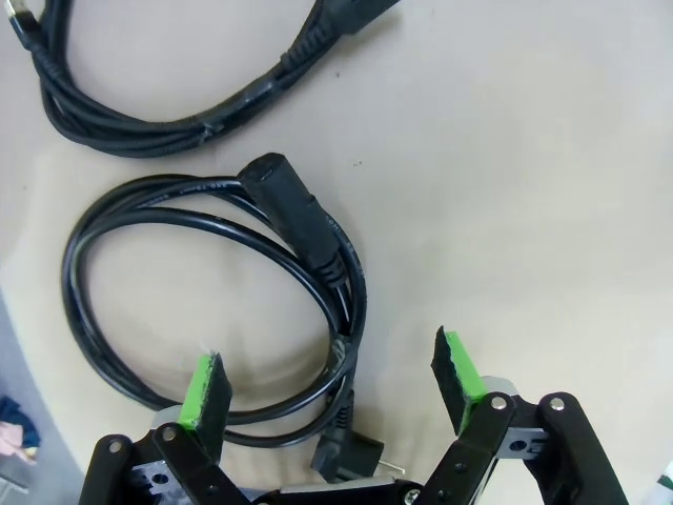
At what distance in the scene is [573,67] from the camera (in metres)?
0.136

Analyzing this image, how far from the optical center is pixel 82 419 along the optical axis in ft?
0.710

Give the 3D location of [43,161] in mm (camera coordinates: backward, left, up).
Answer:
(-151, 153, 50)

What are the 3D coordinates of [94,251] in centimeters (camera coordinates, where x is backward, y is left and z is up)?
(-17.0, 12.7, 0.3)

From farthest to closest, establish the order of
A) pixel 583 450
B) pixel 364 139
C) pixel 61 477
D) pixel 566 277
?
1. pixel 61 477
2. pixel 566 277
3. pixel 364 139
4. pixel 583 450

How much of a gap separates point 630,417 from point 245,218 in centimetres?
31.3

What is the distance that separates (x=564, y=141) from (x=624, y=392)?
0.630 feet

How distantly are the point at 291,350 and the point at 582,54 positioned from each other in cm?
20.5

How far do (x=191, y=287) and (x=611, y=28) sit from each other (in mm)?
245

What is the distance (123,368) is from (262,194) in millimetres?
148

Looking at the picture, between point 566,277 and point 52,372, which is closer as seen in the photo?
point 566,277

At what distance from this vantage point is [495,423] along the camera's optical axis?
0.088 metres

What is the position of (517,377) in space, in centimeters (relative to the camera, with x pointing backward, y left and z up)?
(-19.7, -10.4, -6.9)

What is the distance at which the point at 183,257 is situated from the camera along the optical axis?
17.0cm

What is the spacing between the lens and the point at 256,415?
0.184 m

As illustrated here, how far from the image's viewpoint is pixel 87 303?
0.180m

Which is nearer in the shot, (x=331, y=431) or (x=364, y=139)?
(x=364, y=139)

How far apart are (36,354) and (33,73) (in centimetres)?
18.0

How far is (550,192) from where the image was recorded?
15.8 cm

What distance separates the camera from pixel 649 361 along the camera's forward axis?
199mm

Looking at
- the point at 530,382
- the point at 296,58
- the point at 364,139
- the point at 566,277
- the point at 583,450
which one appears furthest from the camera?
the point at 530,382

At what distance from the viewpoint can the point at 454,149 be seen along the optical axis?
15.3 cm

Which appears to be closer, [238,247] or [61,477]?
[238,247]
